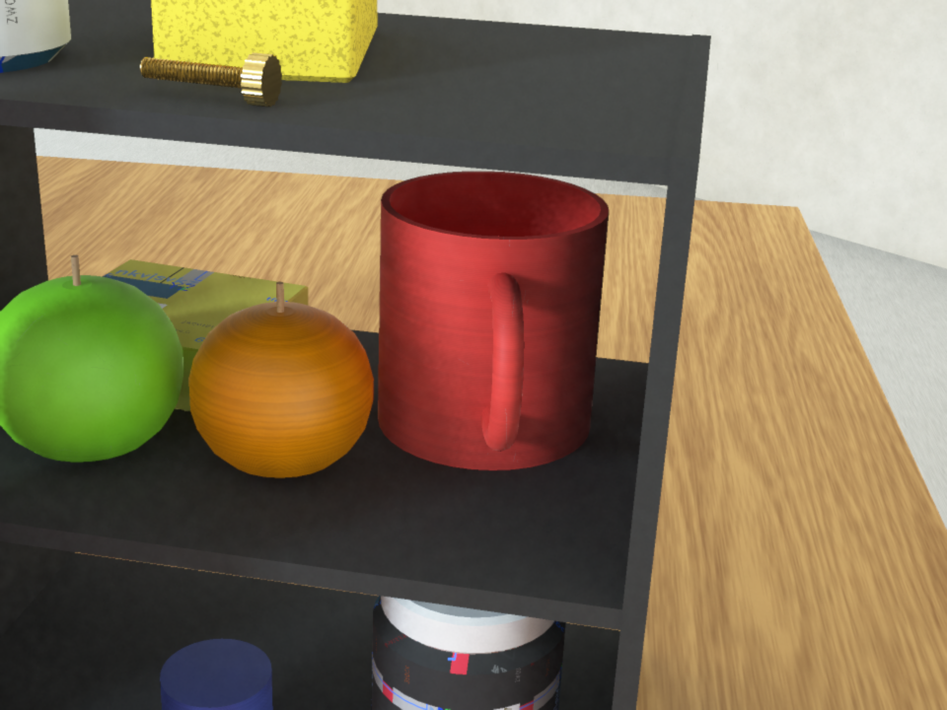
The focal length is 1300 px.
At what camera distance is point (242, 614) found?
1.991ft

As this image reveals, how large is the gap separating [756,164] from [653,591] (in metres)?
3.06

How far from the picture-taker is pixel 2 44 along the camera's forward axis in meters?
0.38

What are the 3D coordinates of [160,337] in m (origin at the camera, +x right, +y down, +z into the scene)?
(-0.106, -0.006, 0.438)

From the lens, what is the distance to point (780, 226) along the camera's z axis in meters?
1.21

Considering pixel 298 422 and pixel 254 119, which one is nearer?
pixel 254 119

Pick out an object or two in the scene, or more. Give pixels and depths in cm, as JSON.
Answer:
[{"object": "mug", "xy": [457, 320], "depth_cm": 43.9}]

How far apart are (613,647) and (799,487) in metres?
0.21

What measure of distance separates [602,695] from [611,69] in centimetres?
27.8

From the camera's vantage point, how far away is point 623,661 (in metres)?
0.39

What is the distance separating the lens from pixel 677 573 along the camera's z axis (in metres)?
0.67

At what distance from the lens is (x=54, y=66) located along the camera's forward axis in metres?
0.40

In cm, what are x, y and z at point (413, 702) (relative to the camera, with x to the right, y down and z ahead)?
(-2.1, 12.2, 45.3)

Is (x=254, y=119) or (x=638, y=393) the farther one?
(x=638, y=393)

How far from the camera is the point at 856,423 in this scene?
838mm

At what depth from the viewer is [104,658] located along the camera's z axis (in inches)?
22.57

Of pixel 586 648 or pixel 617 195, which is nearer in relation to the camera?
pixel 586 648

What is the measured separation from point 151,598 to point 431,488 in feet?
0.75
